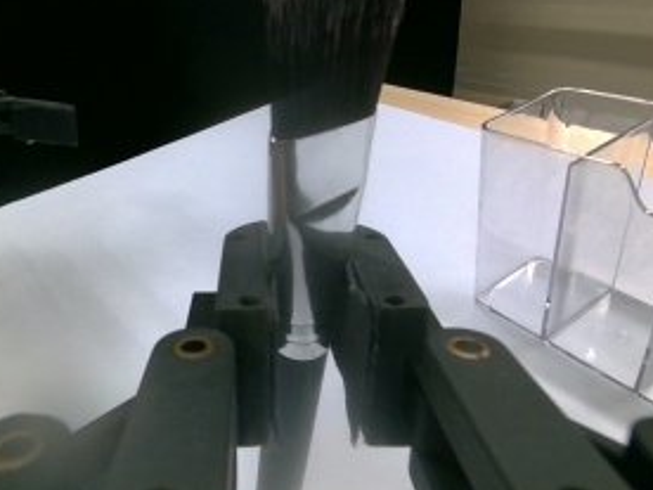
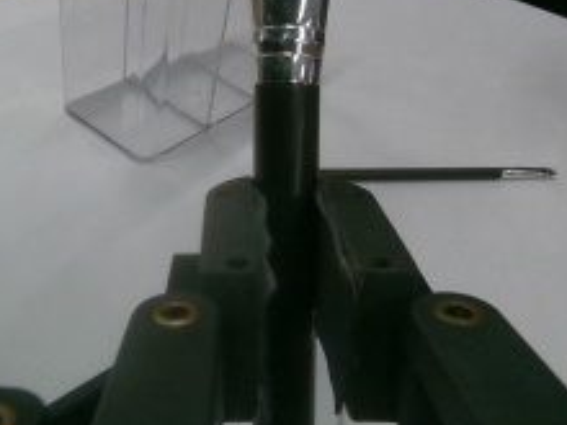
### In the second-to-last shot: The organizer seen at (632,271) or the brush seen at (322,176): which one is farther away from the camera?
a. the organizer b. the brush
a. the organizer

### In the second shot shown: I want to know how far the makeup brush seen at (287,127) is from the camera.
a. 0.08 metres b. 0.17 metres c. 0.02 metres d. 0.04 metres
a. 0.08 metres

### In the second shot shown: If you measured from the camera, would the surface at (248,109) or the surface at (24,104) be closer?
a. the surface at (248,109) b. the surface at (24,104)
b. the surface at (24,104)

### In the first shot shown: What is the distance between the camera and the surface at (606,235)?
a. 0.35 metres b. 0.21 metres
b. 0.21 metres

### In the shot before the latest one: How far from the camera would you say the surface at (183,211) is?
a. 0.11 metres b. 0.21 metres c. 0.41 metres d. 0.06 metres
c. 0.41 metres

